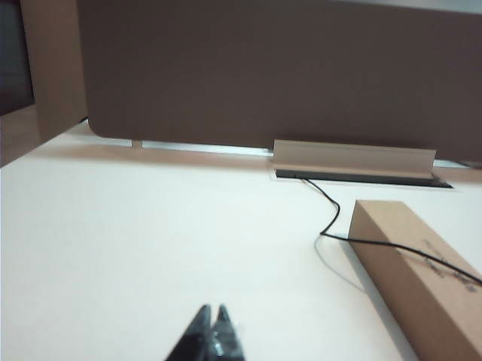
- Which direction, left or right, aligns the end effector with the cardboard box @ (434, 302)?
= right
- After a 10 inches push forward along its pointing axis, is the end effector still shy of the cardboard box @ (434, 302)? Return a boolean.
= false
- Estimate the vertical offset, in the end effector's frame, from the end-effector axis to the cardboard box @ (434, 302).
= 6.0 inches down
